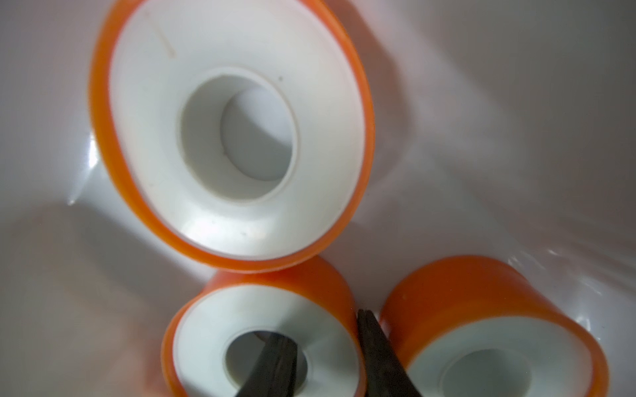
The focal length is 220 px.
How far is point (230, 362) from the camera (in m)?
0.083
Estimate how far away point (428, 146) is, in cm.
7.9
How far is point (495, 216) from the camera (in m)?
0.086
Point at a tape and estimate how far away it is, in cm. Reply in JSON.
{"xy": [296, 302], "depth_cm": 7.1}
